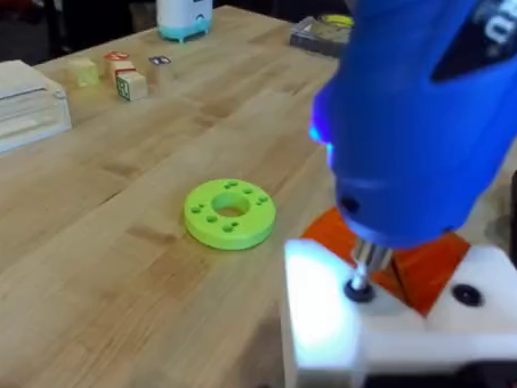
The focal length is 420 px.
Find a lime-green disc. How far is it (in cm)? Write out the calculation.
Pixel: (229, 210)
Opposite edges: (184, 214), (275, 214)
Size in the image = 275 - 184 = 91 px
Real size ≈ 8.6 cm
Depth = focal length · real size / size in the image = 420 · 8.6 / 91 = 39.7 cm
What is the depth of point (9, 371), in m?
0.272
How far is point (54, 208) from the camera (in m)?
0.398
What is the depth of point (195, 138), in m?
0.529
